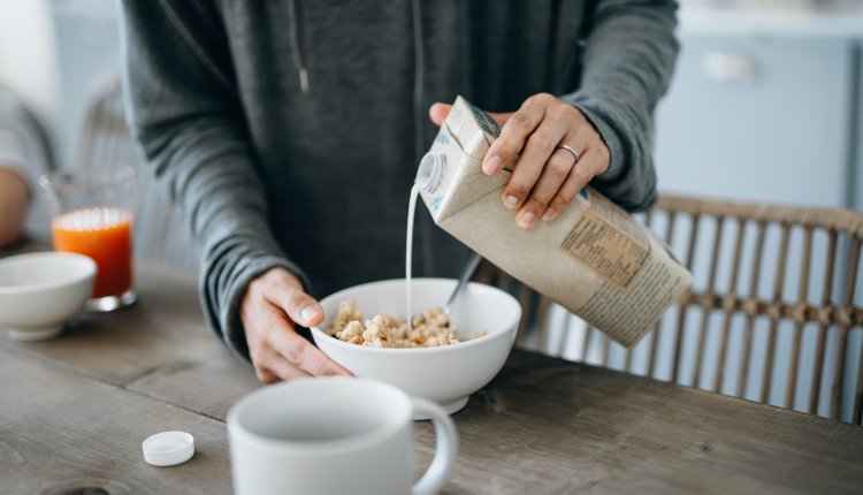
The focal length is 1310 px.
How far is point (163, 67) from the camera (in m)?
1.22
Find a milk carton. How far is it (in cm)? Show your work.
Location: (555, 249)
Edges: (426, 154), (663, 311)
Size in the image = √((663 − 426)² + (311 − 154)²) = 284 px
Actual size ≈ 20.0 cm
Distance = focal length × actual size / size in the image = 1310 × 20.0 / 284 = 92.3 cm
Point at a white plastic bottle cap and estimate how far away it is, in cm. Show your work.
Location: (168, 448)
Edges: (144, 451), (193, 444)
Size in the image = √((193 − 144)² + (451 − 444)²) = 49 px
Actual size ≈ 3.4 cm
Distance = focal length × actual size / size in the image = 1310 × 3.4 / 49 = 90.9 cm
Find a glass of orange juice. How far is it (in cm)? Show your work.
Location: (97, 227)
Edges: (81, 168), (119, 307)
Size in the image = √((119 − 81)² + (307 − 168)²) = 144 px
Actual size ≈ 13.6 cm
Distance = focal length × actual size / size in the image = 1310 × 13.6 / 144 = 123.7 cm
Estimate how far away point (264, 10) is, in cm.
119.5
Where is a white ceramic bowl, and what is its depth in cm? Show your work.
Location: (429, 364)
Edges: (312, 332), (512, 341)
Size in the image = √((512 − 312)² + (341 − 332)²) = 200 px
Actual size ≈ 13.8 cm
Distance = focal length × actual size / size in the image = 1310 × 13.8 / 200 = 90.4 cm
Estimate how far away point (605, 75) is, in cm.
106.2
